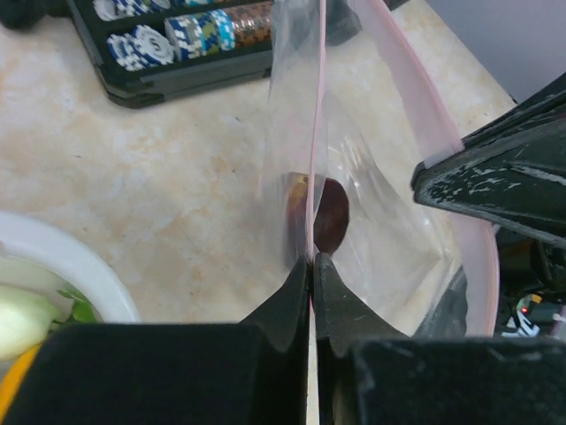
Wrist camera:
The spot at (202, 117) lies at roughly 40.6 cm from the camera.
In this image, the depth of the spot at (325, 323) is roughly 8.2 cm.
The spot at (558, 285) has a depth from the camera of 34.9 cm.
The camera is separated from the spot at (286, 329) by 7.8 cm.
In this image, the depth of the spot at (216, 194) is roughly 38.9 cm.
